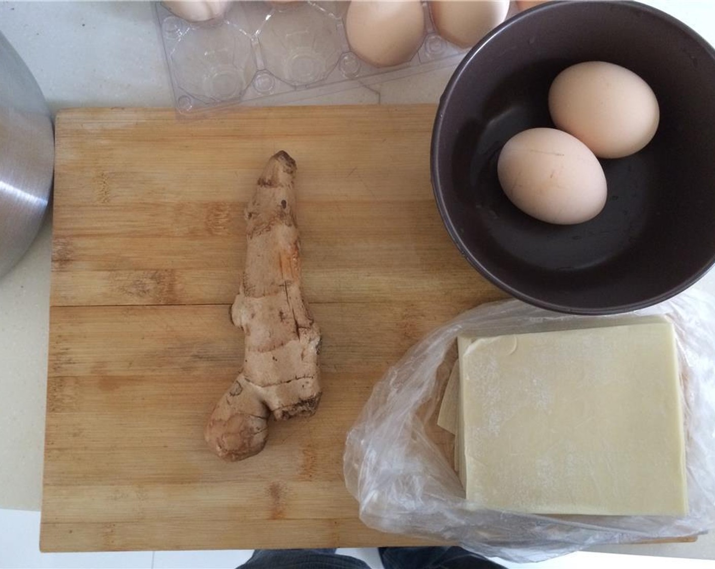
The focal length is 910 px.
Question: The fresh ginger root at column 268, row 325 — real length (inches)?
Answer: 6.2 in

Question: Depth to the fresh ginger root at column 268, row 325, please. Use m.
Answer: 0.473 m

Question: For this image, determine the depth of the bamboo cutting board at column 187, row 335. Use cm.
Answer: 49.7 cm

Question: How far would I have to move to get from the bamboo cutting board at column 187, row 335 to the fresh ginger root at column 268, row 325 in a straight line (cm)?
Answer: 5.3 cm

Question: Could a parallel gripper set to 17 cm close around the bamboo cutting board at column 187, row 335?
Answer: no

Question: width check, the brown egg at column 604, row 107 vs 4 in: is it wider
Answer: no

